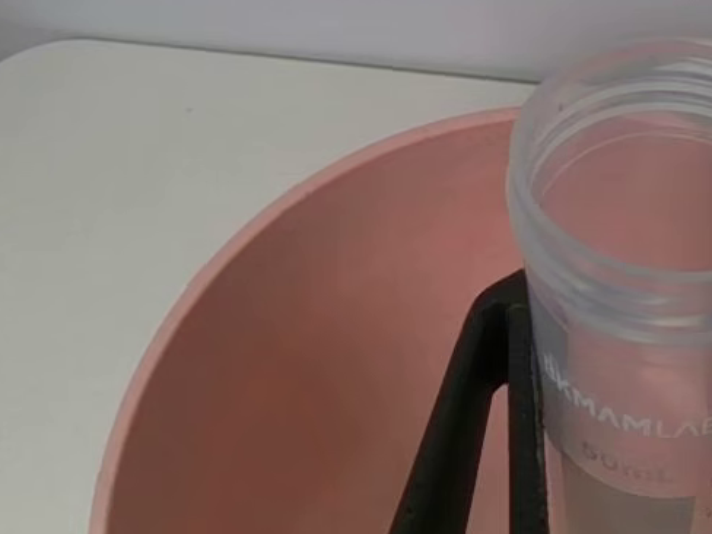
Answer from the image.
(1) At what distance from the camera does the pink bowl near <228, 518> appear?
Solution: About 17.7 centimetres.
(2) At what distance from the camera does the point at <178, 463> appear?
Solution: About 16.6 centimetres.
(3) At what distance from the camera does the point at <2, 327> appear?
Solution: About 25.7 centimetres.
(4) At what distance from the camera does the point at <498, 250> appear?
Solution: About 19.6 centimetres.
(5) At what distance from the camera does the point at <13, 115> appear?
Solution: About 28.7 centimetres.
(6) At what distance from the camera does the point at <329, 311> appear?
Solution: About 19.0 centimetres.
